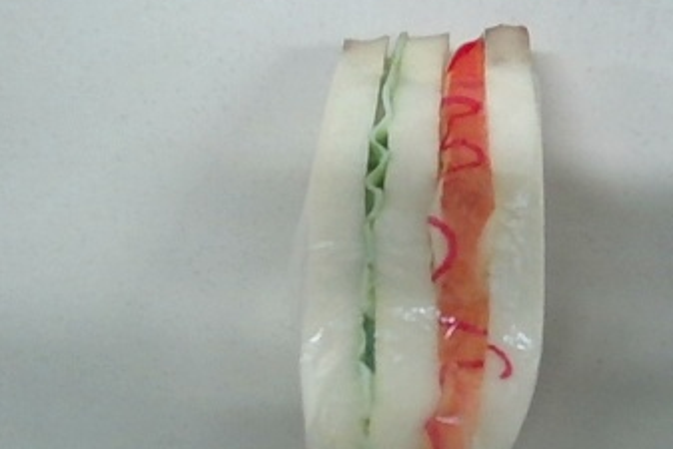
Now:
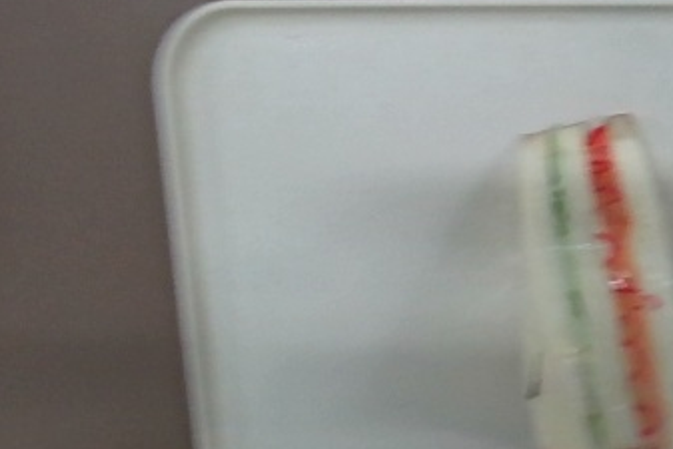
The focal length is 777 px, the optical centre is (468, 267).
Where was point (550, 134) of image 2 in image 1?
[391, 45]
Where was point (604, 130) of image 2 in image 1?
[477, 48]
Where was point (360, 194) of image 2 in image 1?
[110, 120]
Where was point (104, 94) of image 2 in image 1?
out of view
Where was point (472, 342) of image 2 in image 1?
[270, 359]
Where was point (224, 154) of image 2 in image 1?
out of view
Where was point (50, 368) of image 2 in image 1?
out of view
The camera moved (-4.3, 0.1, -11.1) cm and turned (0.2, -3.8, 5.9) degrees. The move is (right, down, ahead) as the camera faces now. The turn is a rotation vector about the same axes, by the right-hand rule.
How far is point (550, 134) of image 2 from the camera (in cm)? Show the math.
Match in image 1: (391, 45)
Lens distortion: small
Corrected for the turn = (391, 45) rotated by (-0.2, 3.8, -5.9) degrees = (421, 55)
Disparity in x = 421 - 550 = -129 px
Pixels from centre = 421 - 468 = -47 px
Depth = (focal length · move right - pixels from centre · move ahead) / disparity = (777 · (-4.3) - (-47) · (-11.1)) / (-129) = (-3341.1 - 521.7) / (-129) = -3862.8 / (-129) = 29.9 cm
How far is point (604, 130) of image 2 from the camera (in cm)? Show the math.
Match in image 1: (477, 48)
Lens distortion: small
Corrected for the turn = (477, 48) rotated by (-0.2, 3.8, -5.9) degrees = (506, 48)
Disparity in x = 506 - 604 = -98 px
Pixels from centre = 506 - 468 = 38 px
Depth = (focal length · move right - pixels from centre · move ahead) / disparity = (777 · (-4.3) - 38 · (-11.1)) / (-98) = (-3341.1 - (-421.8)) / (-98) = -2919.3 / (-98) = 29.8 cm
